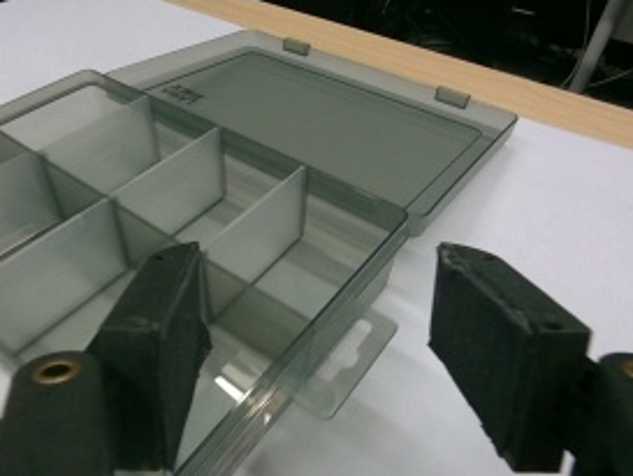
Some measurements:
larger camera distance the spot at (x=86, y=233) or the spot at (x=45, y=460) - The spot at (x=86, y=233).
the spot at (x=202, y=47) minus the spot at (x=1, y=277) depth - 19.8cm.
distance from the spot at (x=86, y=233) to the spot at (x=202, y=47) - 22.0cm.
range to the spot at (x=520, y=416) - 7.6cm.
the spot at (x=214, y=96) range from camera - 31.8cm.
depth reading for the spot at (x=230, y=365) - 18.5cm.
